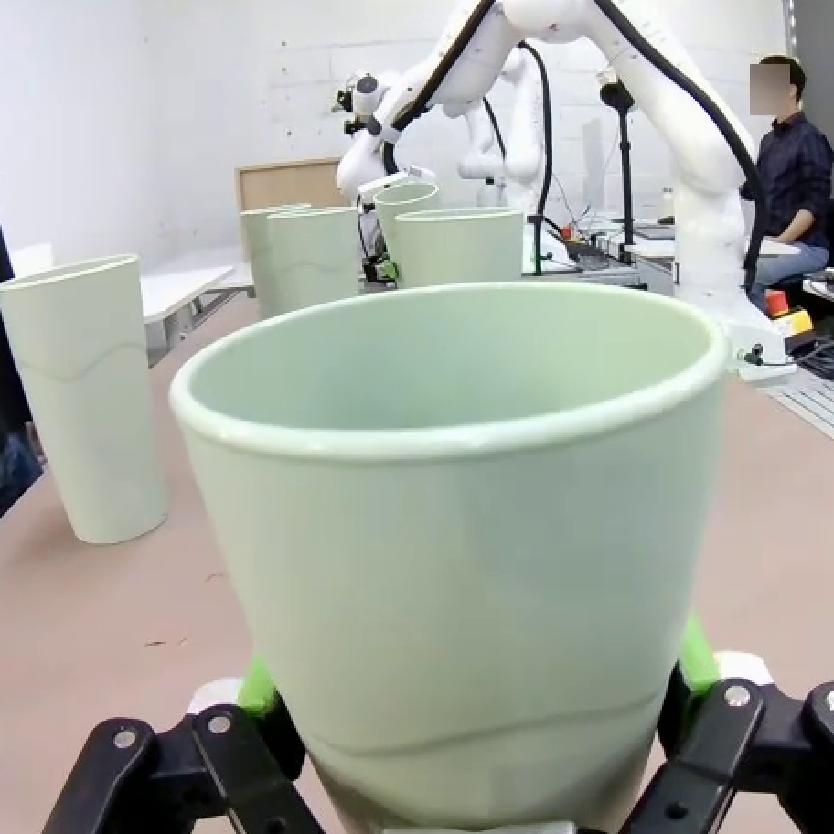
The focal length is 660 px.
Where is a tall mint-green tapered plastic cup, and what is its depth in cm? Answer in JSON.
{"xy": [454, 494], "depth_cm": 6.4}
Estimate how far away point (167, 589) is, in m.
0.32
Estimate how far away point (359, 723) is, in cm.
8.4
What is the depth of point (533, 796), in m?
0.09
